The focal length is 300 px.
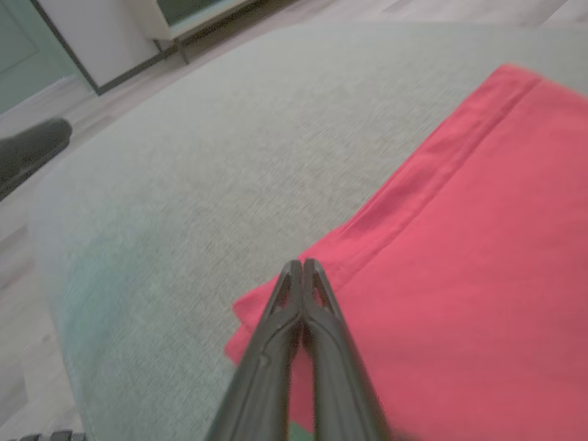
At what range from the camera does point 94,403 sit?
0.155 metres

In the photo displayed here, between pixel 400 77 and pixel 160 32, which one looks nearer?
pixel 400 77

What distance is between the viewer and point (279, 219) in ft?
0.585

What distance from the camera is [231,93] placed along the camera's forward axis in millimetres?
332

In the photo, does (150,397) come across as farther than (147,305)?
No

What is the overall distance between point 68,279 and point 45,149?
0.109 metres

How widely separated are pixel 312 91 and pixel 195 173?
4.85 inches

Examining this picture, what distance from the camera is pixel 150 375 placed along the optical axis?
0.492 ft

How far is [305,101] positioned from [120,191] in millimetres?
182

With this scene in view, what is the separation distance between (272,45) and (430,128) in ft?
1.057

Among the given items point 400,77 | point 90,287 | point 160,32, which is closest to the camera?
point 90,287

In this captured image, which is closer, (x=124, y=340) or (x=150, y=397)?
(x=150, y=397)

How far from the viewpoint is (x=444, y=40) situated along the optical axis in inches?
10.74

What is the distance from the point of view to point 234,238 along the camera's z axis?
182mm

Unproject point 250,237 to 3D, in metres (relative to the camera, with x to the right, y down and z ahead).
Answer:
(-0.026, 0.010, 0.178)

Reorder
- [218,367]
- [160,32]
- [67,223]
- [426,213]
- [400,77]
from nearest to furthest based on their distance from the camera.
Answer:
[426,213], [218,367], [400,77], [67,223], [160,32]

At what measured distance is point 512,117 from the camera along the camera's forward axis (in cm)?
12.8

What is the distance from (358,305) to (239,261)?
0.085 metres

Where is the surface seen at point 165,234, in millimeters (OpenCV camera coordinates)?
(-90, 10, 212)

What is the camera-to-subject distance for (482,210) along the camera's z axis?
0.109 meters

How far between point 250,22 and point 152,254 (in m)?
2.297

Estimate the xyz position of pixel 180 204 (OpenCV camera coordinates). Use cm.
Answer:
(-8.4, -1.2, 22.6)

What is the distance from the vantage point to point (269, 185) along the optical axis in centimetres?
20.1
